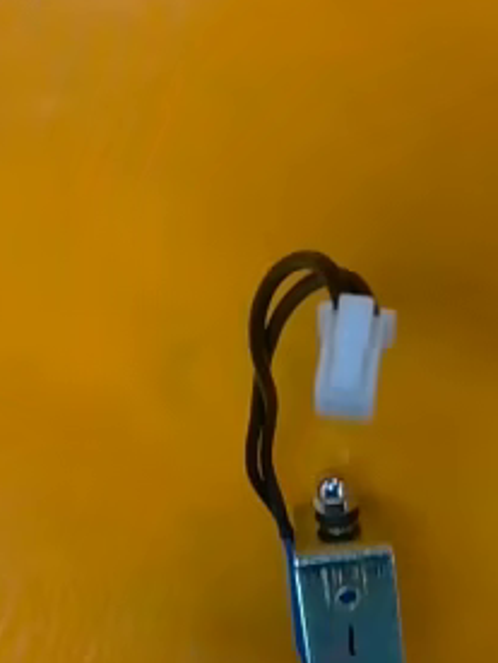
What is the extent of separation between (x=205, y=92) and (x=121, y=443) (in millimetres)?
51

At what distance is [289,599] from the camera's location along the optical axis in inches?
5.70

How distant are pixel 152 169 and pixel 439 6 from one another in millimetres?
42

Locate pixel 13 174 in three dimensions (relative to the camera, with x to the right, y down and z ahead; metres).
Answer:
(-0.031, -0.021, 0.125)

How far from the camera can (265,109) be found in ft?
0.399

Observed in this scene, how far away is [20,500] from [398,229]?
0.067 meters

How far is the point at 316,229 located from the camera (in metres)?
0.127

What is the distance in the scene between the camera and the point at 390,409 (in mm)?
135

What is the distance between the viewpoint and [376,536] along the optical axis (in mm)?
141

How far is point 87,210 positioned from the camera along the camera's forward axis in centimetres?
12.6

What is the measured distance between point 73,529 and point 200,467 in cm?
2.2

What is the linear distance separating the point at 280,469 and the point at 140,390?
0.92 inches

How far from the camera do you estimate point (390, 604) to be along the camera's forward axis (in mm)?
127

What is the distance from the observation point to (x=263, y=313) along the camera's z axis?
5.14 inches

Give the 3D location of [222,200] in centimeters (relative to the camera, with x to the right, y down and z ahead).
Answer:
(-0.3, -1.7, 12.6)

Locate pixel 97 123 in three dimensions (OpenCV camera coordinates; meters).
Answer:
(-0.019, -0.027, 0.123)

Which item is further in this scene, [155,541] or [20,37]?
[155,541]

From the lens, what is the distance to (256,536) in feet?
0.464

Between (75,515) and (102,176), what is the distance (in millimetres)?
51

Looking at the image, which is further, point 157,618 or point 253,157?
point 157,618
